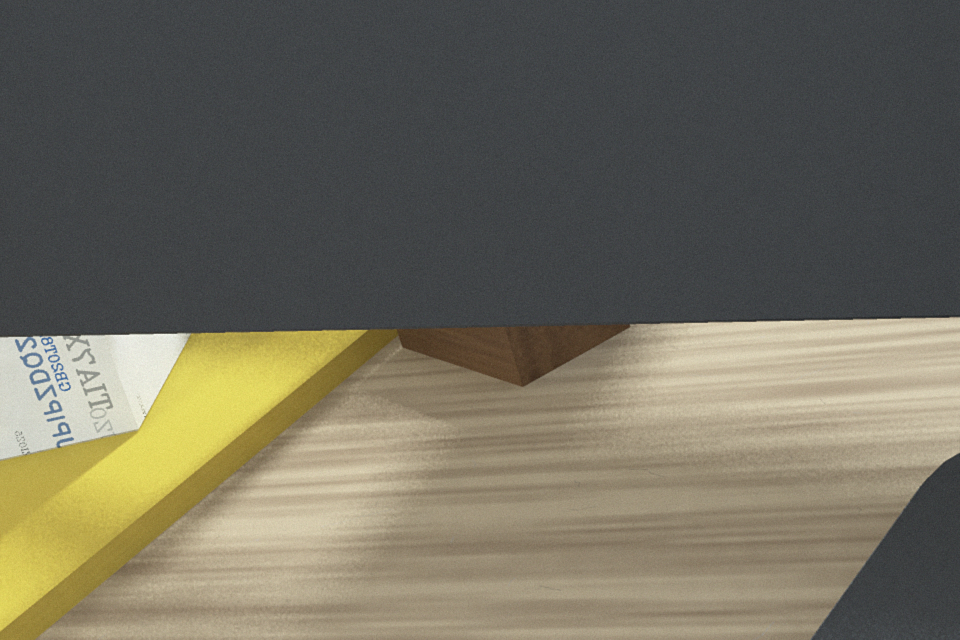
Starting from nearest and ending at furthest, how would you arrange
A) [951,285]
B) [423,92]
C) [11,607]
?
1. [951,285]
2. [423,92]
3. [11,607]

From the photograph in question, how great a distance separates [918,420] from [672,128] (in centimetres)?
15.8

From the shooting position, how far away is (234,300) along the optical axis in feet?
1.460

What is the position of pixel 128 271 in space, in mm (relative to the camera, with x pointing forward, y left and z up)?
(457, 73, 10)

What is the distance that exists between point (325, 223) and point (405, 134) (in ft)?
0.099

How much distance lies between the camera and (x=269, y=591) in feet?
1.693

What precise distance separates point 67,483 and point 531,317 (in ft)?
0.736

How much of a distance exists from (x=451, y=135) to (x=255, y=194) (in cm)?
5.1

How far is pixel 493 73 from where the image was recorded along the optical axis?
1.262 ft

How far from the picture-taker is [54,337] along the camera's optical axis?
601mm

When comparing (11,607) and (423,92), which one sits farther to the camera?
(11,607)

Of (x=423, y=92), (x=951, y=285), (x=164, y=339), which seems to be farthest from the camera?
(x=164, y=339)

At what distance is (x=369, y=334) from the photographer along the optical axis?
2.075 feet

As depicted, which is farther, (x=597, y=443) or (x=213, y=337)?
(x=213, y=337)

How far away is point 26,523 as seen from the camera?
1.882ft

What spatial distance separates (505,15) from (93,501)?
0.244 meters

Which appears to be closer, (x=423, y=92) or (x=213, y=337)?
(x=423, y=92)

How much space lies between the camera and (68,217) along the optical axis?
0.459 m

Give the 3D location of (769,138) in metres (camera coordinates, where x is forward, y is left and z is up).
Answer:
(0.362, -0.047, 0.030)

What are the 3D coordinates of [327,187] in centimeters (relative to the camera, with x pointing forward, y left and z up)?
(41.8, 2.9, 2.5)

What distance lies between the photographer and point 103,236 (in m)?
0.456

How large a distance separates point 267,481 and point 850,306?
9.48 inches

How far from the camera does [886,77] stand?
345 mm
